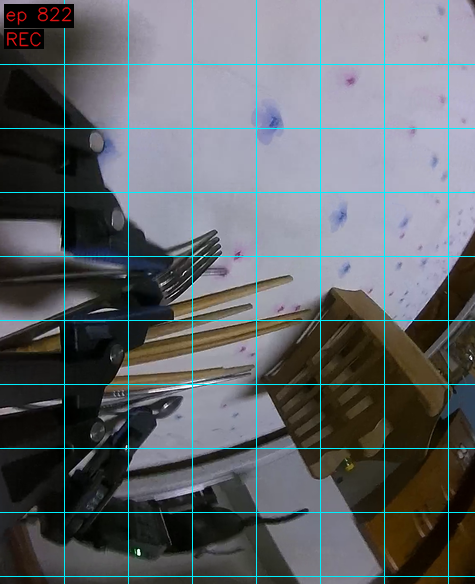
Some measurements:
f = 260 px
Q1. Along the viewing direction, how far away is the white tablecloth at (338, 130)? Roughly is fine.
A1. 11 centimetres

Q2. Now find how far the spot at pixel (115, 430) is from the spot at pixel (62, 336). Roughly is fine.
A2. 22 centimetres

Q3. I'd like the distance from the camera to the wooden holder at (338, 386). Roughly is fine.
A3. 21 centimetres

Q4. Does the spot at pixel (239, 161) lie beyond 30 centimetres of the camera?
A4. no

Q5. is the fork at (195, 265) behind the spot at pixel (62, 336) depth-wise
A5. yes

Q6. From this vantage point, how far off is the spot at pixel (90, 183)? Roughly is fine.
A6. 6 centimetres

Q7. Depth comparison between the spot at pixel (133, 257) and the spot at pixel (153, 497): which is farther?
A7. the spot at pixel (153, 497)

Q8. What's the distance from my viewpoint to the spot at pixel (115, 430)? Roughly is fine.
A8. 23 centimetres

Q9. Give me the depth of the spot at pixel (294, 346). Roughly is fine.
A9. 26 centimetres

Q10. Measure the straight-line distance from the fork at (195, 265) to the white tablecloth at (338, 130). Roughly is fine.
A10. 11 centimetres

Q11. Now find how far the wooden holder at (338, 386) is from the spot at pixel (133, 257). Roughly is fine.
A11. 20 centimetres

